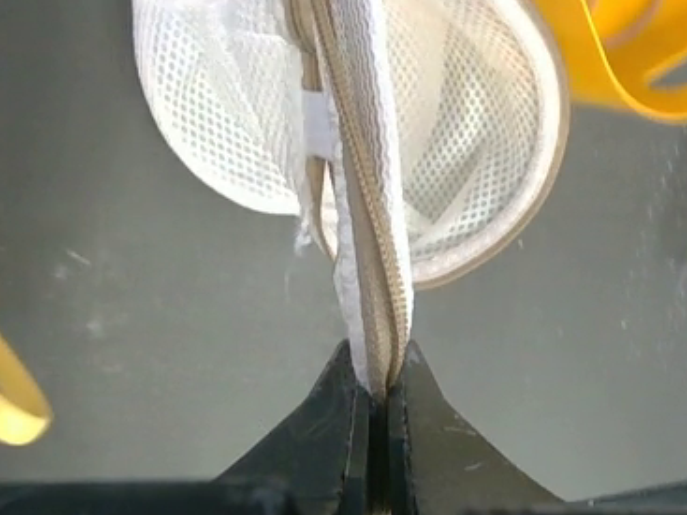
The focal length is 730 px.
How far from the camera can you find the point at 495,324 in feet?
1.530

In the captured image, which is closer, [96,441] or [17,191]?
[17,191]

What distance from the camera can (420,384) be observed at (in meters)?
0.112

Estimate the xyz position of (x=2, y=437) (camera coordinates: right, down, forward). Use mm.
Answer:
(-128, 68, 279)

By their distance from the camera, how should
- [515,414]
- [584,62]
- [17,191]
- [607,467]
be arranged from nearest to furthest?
1. [584,62]
2. [17,191]
3. [515,414]
4. [607,467]

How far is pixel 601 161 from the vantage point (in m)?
0.473

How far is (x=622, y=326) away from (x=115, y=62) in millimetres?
371

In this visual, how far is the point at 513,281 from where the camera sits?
46.6cm

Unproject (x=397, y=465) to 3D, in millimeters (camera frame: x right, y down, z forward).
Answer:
(6, 24, 84)

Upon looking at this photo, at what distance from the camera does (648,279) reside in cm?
50.9

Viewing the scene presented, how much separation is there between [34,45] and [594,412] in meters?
0.420

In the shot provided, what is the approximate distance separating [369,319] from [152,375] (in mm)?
301

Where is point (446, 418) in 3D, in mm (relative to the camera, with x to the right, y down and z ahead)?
(14, 22, 99)

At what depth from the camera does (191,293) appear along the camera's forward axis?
0.390 m

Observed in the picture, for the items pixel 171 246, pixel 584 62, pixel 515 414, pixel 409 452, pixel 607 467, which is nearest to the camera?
pixel 409 452

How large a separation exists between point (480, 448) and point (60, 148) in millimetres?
314

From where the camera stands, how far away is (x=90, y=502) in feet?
0.114

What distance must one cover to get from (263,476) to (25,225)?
12.33 inches

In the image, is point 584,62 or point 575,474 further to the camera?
point 575,474

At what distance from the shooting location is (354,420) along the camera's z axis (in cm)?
9.8

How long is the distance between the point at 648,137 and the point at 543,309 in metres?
0.137

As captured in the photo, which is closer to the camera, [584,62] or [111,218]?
[584,62]

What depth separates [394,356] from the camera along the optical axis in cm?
11.5
